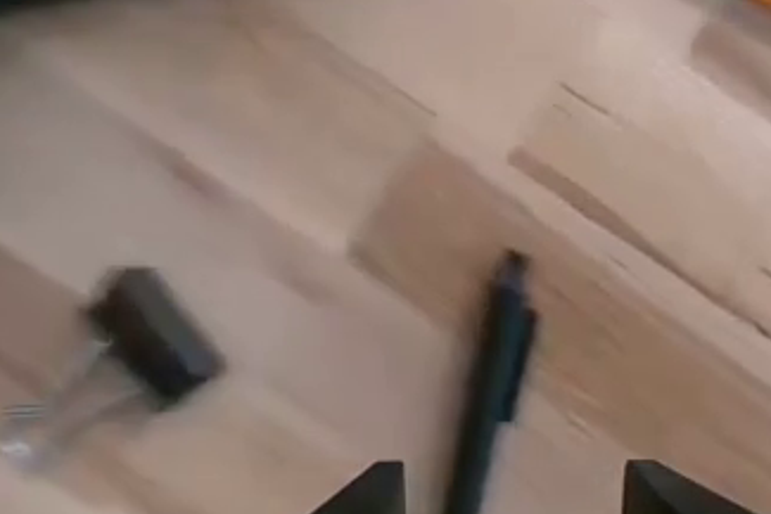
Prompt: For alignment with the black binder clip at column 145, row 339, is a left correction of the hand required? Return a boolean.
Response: true

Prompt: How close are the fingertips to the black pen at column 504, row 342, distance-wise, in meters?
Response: It measures 0.087 m.

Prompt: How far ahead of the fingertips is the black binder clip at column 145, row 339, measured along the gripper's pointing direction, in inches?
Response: Around 3.1 in to go.

